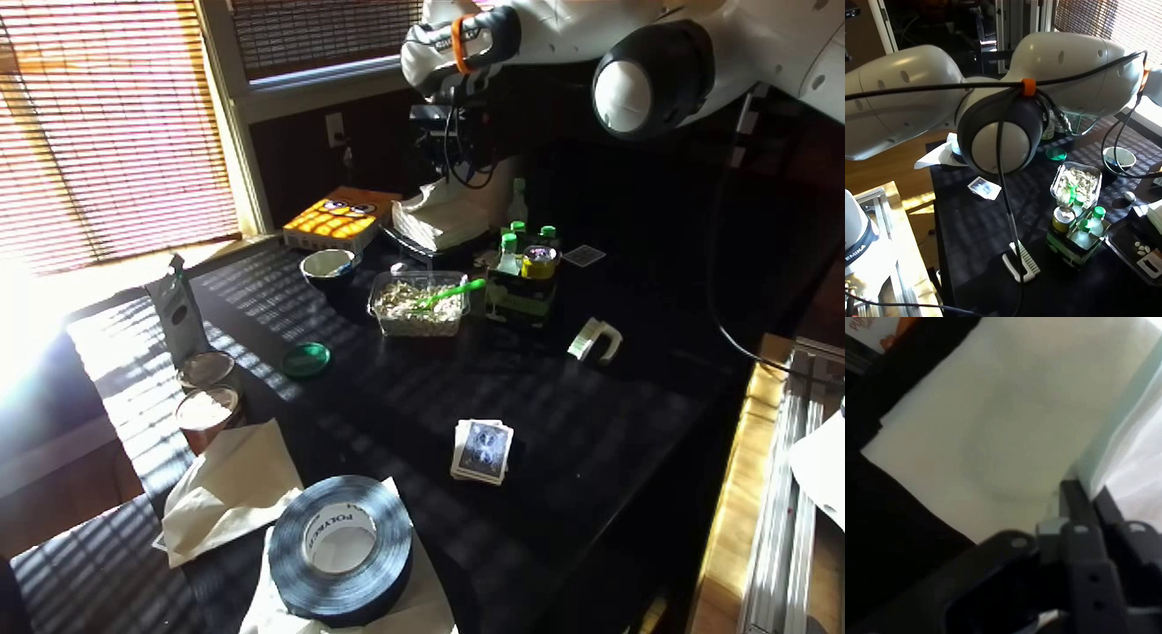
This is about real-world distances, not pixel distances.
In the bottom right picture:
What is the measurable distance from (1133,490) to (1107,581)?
0.348 ft

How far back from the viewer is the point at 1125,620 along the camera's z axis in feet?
0.279

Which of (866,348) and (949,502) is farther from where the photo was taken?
(866,348)

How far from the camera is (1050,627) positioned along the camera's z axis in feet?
0.307

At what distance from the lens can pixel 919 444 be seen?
23.3 cm

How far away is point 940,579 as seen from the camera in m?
0.105

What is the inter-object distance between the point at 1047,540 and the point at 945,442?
0.116 m

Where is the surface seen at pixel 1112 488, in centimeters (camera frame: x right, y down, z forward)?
(4.8, 0.6, 19.5)

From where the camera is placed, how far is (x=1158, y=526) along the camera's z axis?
20.9 centimetres

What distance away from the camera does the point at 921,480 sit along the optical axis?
0.240m

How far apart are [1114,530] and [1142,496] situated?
7.3 centimetres

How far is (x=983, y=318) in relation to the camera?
8.95 inches

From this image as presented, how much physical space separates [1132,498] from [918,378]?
0.142 metres

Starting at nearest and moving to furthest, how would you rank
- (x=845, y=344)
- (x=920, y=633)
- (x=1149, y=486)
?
(x=920, y=633) < (x=1149, y=486) < (x=845, y=344)

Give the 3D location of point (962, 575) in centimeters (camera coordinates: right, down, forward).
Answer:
(-1.0, 2.4, 10.6)

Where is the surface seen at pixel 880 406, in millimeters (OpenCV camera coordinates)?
(-75, -42, 271)

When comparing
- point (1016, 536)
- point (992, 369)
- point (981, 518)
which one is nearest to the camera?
point (1016, 536)

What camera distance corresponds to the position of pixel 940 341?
0.255 metres

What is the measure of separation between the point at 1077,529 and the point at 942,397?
0.405ft

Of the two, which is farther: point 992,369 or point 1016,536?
point 992,369

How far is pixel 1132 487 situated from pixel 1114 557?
76 mm

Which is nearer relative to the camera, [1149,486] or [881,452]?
[1149,486]

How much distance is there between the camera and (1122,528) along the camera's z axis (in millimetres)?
129
